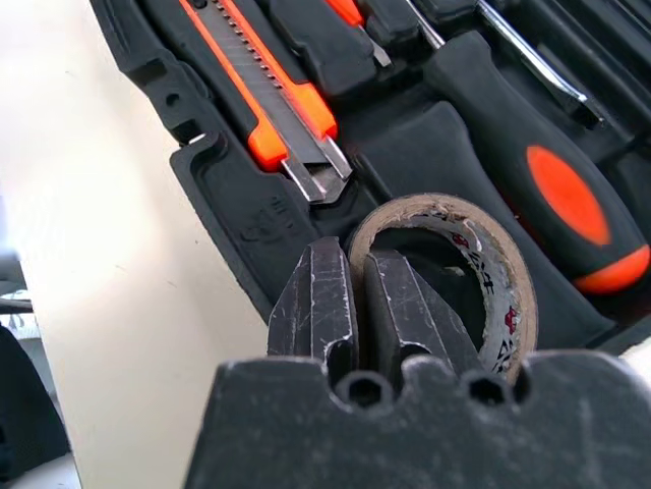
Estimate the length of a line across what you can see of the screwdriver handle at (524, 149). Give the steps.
Real span ≈ 9.1 cm
Opposite edges: (444, 46), (629, 285)
Apparent span = √((629 - 444)² + (285 - 46)²) = 302 px
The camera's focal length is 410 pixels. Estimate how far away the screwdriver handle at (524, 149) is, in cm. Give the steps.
Depth = focal length · real span / apparent span = 410 · 9.1 / 302 = 12.4 cm
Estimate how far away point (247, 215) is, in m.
0.119
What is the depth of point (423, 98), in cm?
14.1
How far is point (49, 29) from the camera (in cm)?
17.4
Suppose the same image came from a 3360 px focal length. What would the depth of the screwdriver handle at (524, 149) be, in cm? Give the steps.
Depth = focal length · real span / apparent span = 3360 · 9.1 / 302 = 101.2 cm
